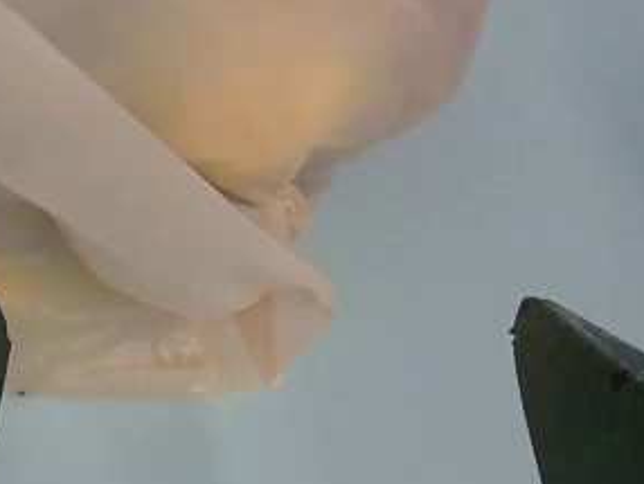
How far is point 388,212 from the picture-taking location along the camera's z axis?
38.3cm

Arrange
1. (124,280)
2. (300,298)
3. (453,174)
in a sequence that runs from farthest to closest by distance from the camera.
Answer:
(453,174) → (300,298) → (124,280)

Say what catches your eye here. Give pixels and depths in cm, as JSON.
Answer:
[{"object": "yellowish fruit", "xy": [251, 66], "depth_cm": 26.1}]

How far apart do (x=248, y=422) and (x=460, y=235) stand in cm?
12.5

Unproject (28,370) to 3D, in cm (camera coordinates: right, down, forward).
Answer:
(-10.6, 4.6, 31.4)

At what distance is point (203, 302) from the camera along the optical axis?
282mm

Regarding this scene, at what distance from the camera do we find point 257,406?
13.46 inches

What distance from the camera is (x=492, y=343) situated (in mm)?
379

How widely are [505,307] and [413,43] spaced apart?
13.5 cm

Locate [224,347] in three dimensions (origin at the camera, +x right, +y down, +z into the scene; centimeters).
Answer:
(-3.8, 4.0, 34.0)

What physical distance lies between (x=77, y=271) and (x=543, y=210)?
213 millimetres

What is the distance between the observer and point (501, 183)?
405 millimetres

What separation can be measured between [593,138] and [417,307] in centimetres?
13.0

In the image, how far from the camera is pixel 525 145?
415 mm

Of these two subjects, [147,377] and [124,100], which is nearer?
[124,100]

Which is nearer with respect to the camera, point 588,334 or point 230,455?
point 588,334

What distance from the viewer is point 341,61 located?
27.9 centimetres

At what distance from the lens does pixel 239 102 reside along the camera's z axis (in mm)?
265
